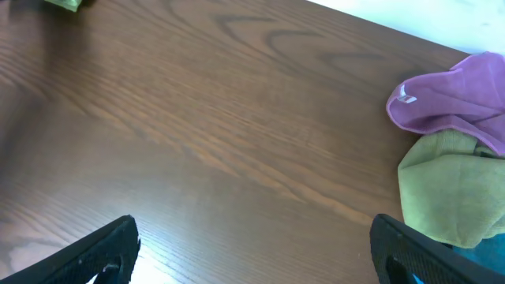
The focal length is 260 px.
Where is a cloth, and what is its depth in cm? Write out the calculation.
Location: (451, 170)
Edge pixels: (451, 129), (451, 244)
Size in pixels = 244 - 129 = 115 px
True size ≈ 16.0 cm
Distance from the camera = focal length * true size / size in pixels = 260 * 16.0 / 115 = 36.2 cm
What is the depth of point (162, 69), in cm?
43.3
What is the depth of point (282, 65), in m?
0.439
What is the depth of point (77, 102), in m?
0.416
